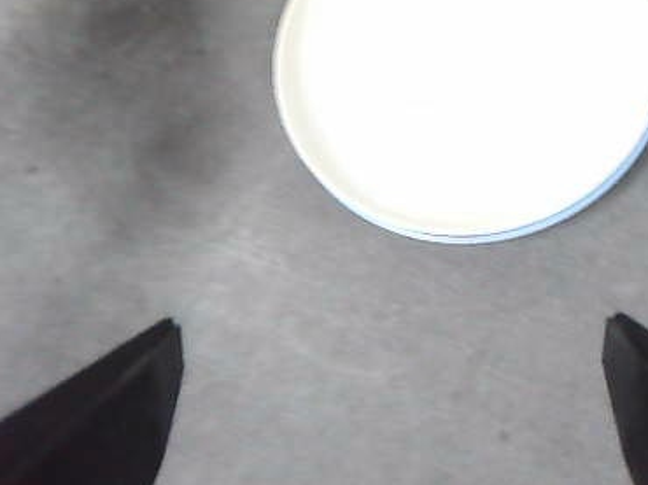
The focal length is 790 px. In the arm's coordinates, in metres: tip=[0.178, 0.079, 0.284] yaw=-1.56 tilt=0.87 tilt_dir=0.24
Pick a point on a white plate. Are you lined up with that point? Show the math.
White plate: pixel (470, 58)
Spot straight below the gripper: (544, 482)
Gap right in the picture ≈ -0.021 m
Gap up in the picture ≈ 0.214 m
Picture right, in the arm's axes = (cos(yaw), sin(yaw)) = (cos(-1.56), sin(-1.56)) = (0.011, -1.000)
Picture up, in the arm's axes = (-sin(yaw), cos(yaw)) = (1.000, 0.011)
Move = gap right × picture right + gap up × picture up = -0.021 × (0.011, -1.000) + 0.214 × (1.000, 0.011) = (0.214, 0.023) m
Target = tip + move = (0.178, 0.079) + (0.214, 0.023) = (0.392, 0.102) m
Distance to move = √(0.214² + 0.023²) = 0.215 m
Lined up (within 0.02 m)? 0.215 ≥ 0.02, so no
